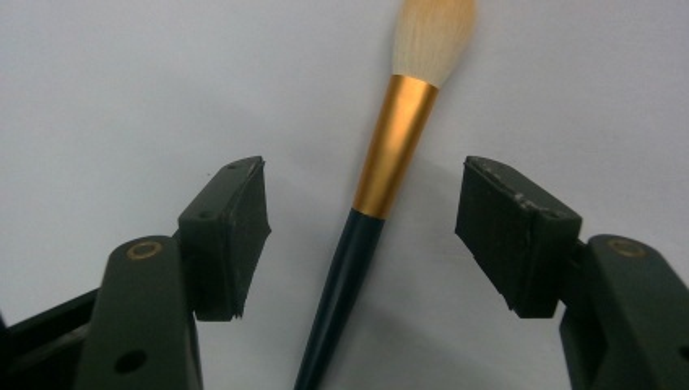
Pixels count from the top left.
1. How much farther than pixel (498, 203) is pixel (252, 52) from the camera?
4.2cm
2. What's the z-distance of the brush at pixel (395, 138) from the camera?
11.0cm
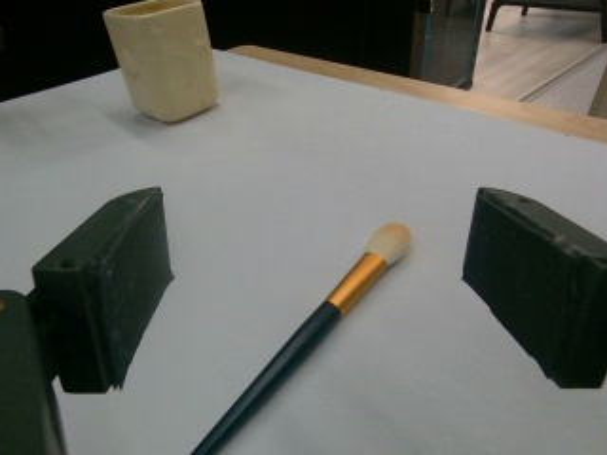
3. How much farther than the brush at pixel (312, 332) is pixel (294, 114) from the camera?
24.0cm
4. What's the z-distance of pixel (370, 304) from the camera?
22.4cm
